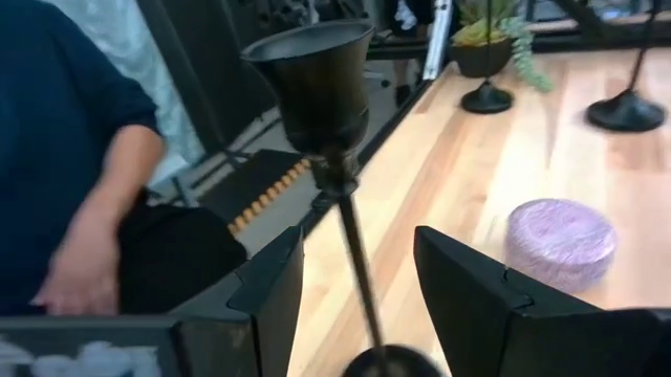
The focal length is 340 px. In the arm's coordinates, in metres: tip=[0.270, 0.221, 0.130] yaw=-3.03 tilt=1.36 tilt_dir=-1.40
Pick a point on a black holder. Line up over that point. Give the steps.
Black holder: pixel (625, 113)
Going straight down, the gripper lands at: (367, 246)
Offset right in the picture ≈ 0.271 m
Offset up in the picture ≈ 0.258 m
Picture right, in the arm's axes = (cos(yaw), sin(yaw)) = (cos(-3.03), sin(-3.03)) = (-0.994, -0.111)
Picture up, in the arm's axes = (-sin(yaw), cos(yaw)) = (0.111, -0.994)
Move = offset right × picture right + offset up × picture up = 0.271 × (-0.994, -0.111) + 0.258 × (0.111, -0.994) = (-0.241, -0.287) m
Goal = tip + move = (0.270, 0.221) + (-0.241, -0.287) = (0.029, -0.066) m
Distance to move = √((-0.241)² + (-0.287)²) = 0.375 m
Already lined up (within 0.02 m)? 0.375 ≥ 0.02, so no
